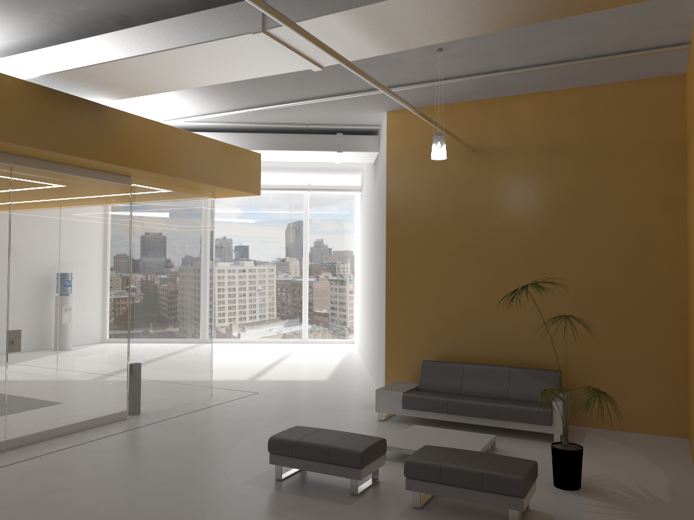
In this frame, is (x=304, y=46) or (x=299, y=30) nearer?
(x=299, y=30)

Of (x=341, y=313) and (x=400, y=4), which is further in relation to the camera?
(x=341, y=313)

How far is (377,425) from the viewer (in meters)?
7.86

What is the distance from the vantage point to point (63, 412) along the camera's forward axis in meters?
7.27

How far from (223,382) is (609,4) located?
8.68 meters

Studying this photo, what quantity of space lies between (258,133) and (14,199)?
4511mm

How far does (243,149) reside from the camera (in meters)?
9.62

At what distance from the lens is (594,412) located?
7824 mm

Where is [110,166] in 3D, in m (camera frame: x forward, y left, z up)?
(7.40, 2.92, 1.16)

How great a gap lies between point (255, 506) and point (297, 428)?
1060 mm

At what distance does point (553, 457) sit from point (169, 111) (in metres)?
7.33

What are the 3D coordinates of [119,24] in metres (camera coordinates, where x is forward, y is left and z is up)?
(6.12, 2.32, 2.40)

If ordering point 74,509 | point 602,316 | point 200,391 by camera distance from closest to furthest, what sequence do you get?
point 74,509, point 602,316, point 200,391

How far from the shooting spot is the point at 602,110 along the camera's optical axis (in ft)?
25.8

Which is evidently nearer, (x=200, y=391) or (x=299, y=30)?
(x=299, y=30)

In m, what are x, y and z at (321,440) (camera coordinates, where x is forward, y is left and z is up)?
(5.61, 0.24, -1.69)

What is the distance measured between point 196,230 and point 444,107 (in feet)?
13.8

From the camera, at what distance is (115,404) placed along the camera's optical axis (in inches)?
313

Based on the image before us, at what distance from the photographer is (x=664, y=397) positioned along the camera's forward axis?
7455mm

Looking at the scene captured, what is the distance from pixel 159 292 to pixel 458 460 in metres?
5.28

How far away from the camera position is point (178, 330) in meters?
9.00

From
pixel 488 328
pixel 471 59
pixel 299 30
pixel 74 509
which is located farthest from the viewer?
pixel 488 328

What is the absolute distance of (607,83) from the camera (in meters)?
7.85
